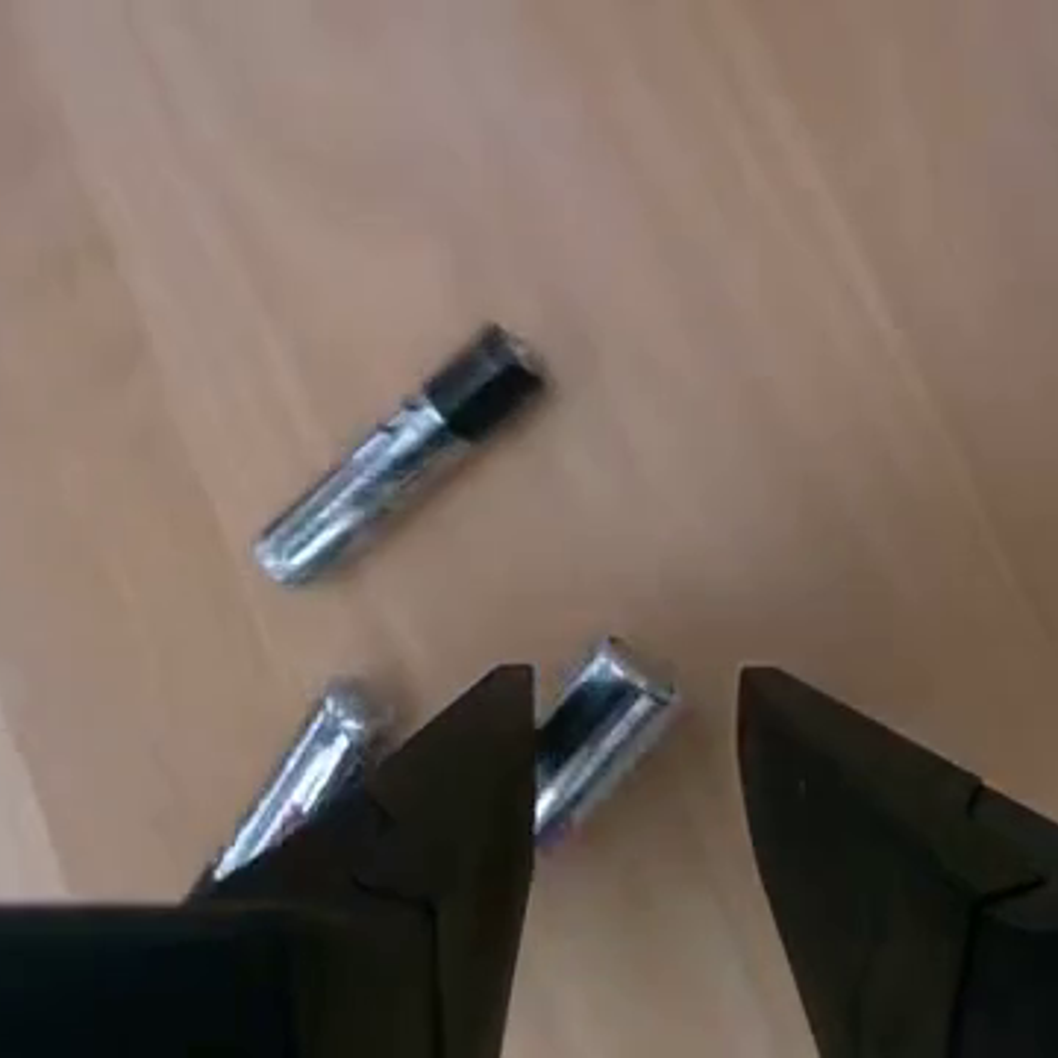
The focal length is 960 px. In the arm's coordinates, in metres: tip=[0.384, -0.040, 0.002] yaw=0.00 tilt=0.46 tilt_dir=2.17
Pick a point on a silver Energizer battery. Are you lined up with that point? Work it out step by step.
Silver Energizer battery: pixel (489, 380)
Going straight down, the gripper lands at: (668, 699)
Error right in the picture ≈ -0.020 m
Error up in the picture ≈ 0.038 m
Picture right, in the arm's axes = (cos(yaw), sin(yaw)) = (cos(0.00), sin(0.00)) = (1.000, 0.000)
Picture up, in the arm's axes = (-sin(yaw), cos(yaw)) = (0.000, 1.000)
Move = error right × picture right + error up × picture up = -0.020 × (1.000, 0.000) + 0.038 × (0.000, 1.000) = (-0.020, 0.038) m
Goal = tip + move = (0.384, -0.040) + (-0.020, 0.038) = (0.364, -0.002) m
Length of the move = √((-0.020)² + 0.038²) = 0.043 m
Lined up (within 0.02 m)? 0.043 ≥ 0.02, so no
